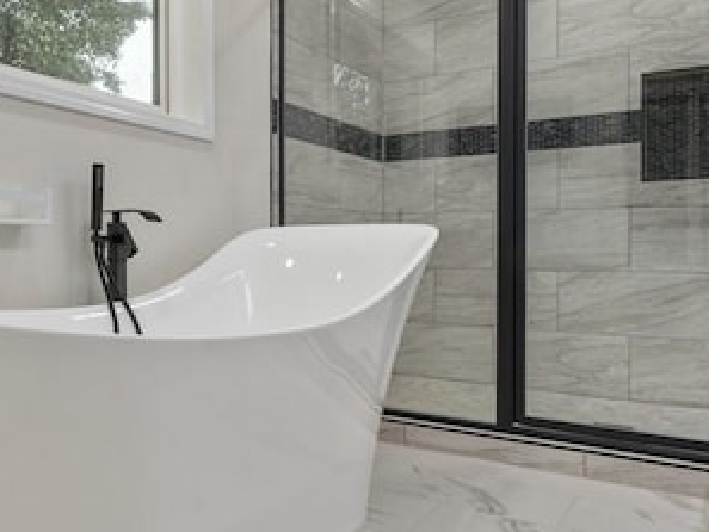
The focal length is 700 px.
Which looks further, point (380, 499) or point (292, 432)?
point (380, 499)

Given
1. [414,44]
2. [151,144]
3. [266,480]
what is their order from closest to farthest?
[266,480]
[151,144]
[414,44]

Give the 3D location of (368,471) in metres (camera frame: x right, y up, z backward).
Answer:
(0.02, -0.53, -1.87)

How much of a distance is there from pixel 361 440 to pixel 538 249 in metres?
1.32

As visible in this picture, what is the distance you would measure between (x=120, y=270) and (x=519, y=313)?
1.50m

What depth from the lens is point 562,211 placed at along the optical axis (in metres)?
2.98

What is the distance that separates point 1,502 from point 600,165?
266 centimetres

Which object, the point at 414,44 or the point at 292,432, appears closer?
the point at 292,432

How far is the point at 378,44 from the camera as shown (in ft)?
11.1

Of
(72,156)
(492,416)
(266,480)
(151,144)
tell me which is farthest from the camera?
(492,416)

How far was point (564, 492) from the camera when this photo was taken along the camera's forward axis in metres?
2.31

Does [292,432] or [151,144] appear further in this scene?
[151,144]

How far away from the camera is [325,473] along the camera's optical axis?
163cm

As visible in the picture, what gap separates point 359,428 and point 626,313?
5.74 feet

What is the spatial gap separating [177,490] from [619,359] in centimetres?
244

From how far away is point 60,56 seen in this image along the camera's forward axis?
6.54ft

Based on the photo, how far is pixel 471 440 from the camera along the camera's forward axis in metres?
2.69

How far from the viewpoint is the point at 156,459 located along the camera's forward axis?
111 centimetres

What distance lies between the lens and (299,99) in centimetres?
302

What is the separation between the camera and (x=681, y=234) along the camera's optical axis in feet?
10.0

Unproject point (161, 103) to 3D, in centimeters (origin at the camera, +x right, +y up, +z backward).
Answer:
(-70, 59, -243)

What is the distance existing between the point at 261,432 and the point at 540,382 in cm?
165

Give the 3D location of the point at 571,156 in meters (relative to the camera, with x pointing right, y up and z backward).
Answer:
(0.83, 0.44, -3.06)
